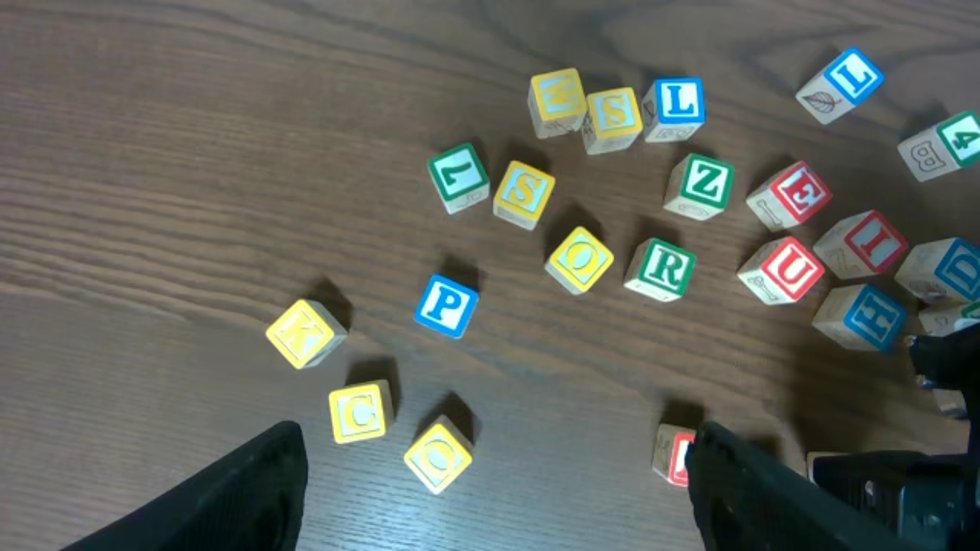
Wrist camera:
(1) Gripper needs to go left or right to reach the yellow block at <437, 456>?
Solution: left
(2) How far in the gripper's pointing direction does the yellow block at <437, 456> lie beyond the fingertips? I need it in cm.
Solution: 13.9 cm
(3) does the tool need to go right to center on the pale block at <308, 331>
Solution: nope
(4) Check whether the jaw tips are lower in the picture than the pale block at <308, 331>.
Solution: yep
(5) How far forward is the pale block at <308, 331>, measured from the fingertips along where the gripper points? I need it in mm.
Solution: 177 mm
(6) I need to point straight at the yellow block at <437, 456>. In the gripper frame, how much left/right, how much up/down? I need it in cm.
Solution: 3.2 cm to the left, 14.6 cm down
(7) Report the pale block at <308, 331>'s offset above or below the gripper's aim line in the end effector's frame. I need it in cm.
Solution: 8.6 cm down
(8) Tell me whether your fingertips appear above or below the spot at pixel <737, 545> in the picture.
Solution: above
